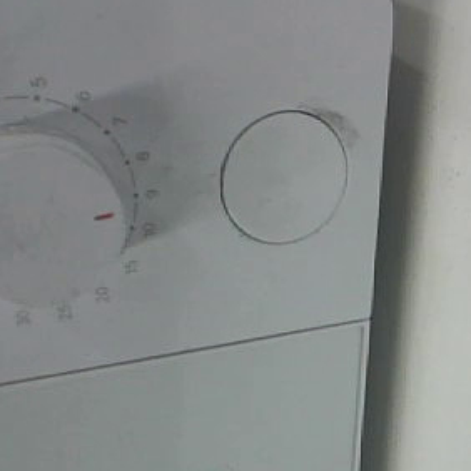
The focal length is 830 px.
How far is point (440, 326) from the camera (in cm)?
24.9
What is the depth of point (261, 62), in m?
0.206
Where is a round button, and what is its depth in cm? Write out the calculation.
Pixel: (288, 164)
Edges: (284, 112), (284, 243)
Apparent size = 243 − 112 = 131 px
Physical size ≈ 3.5 cm
Distance from the camera = focal length × physical size ÷ apparent size = 830 × 3.5 ÷ 131 = 22.2 cm
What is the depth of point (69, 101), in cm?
19.0
